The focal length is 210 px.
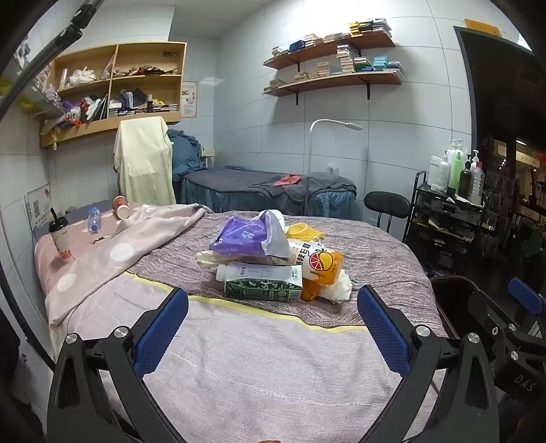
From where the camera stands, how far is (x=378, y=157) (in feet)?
4.11

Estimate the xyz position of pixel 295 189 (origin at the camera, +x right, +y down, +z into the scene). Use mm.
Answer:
(105, -195, 1039)

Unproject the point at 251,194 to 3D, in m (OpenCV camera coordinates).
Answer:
(-0.128, -0.193, 1.166)

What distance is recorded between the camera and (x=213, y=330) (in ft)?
0.84

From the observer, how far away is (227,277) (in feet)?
1.00

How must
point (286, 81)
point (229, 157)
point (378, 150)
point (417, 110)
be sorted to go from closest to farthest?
point (417, 110) → point (378, 150) → point (286, 81) → point (229, 157)

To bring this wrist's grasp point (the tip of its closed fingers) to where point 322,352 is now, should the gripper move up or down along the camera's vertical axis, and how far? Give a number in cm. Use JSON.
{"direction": "down", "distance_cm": 11.1}

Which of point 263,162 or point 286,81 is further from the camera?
point 263,162

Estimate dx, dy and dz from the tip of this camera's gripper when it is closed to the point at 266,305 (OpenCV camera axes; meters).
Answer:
(-0.012, 0.079, 0.165)

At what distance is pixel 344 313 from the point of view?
311 millimetres

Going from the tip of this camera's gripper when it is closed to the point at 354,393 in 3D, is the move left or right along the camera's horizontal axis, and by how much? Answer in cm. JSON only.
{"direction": "right", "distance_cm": 8.1}

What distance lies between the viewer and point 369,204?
120.8 centimetres

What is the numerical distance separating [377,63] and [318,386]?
1497 millimetres

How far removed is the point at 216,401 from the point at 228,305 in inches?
6.22

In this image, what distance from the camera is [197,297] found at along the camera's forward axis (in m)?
0.32

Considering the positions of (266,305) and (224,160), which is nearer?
(266,305)

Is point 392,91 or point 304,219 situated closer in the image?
point 304,219

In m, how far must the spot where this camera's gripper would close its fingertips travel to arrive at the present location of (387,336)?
0.08

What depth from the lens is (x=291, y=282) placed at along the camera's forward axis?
30.1cm

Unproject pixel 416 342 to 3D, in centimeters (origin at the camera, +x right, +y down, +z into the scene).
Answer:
(5.5, 4.5, 5.9)

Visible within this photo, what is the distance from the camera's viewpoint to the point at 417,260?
16.45 inches

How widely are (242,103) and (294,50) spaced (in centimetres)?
111.6

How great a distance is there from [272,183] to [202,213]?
19.73 inches

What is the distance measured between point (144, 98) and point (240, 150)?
1.33m

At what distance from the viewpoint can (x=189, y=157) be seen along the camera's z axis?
2.30 meters

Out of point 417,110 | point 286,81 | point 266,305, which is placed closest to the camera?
point 266,305

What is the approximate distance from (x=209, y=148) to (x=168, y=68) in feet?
4.84
